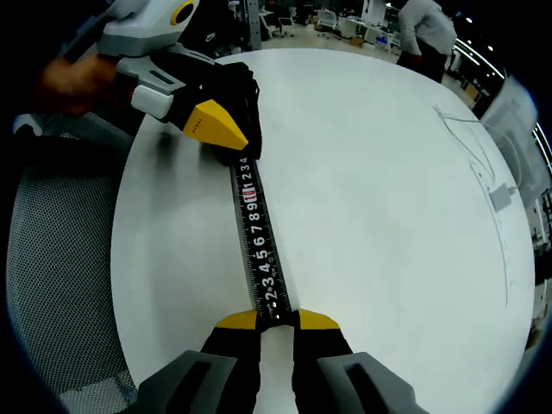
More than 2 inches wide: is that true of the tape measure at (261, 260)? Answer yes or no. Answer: No.
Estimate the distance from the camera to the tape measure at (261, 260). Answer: About 4.6 inches.
